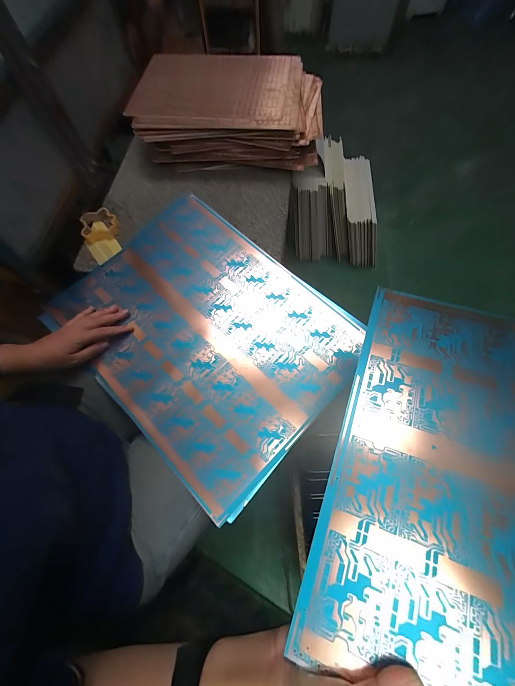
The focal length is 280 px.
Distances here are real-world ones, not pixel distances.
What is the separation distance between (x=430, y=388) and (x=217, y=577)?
2.457 ft

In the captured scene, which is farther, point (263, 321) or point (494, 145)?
point (494, 145)

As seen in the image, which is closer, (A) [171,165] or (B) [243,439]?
(B) [243,439]

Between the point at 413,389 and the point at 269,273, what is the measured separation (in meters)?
0.321

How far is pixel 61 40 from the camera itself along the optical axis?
52.8cm

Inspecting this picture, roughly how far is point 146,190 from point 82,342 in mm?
392

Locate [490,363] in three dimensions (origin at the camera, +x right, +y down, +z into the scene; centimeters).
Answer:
(25.2, 2.3, 29.9)

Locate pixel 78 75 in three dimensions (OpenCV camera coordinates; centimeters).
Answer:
(-37.9, -56.6, 58.3)

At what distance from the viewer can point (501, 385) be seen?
284mm

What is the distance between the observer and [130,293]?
52.5 cm

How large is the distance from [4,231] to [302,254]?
0.935 m

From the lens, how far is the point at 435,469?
0.252 meters

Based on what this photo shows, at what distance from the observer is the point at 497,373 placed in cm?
29.2

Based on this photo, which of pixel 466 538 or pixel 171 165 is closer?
pixel 466 538

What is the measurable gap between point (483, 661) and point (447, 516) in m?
0.084

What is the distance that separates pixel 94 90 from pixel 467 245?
1.334 meters

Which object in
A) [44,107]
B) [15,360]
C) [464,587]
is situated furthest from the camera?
[44,107]

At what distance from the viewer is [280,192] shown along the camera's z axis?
60.6 centimetres

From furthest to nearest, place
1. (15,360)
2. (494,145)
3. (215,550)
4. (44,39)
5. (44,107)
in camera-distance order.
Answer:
(494,145) → (215,550) → (44,39) → (44,107) → (15,360)

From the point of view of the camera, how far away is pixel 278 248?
548mm

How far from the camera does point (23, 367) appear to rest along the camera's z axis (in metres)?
0.414

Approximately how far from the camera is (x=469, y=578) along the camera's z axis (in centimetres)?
21.0

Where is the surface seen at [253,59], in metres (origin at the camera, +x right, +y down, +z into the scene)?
(-0.009, -0.615, 0.599)
